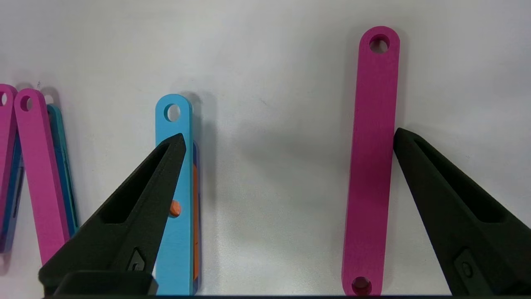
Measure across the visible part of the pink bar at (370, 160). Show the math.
True size ≈ 1.8 cm
Opposite edges: (350, 159), (391, 162)
Size in pixels = √((391 − 350)² + (162 − 159)²) = 41 px
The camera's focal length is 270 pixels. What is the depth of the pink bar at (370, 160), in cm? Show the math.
Depth = focal length × true size / size in pixels = 270 × 1.8 / 41 = 11.9 cm
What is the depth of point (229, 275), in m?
0.144
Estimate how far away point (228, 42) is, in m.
0.147
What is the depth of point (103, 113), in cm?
16.4
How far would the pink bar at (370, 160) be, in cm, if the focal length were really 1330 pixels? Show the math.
Depth = focal length × true size / size in pixels = 1330 × 1.8 / 41 = 58.4 cm
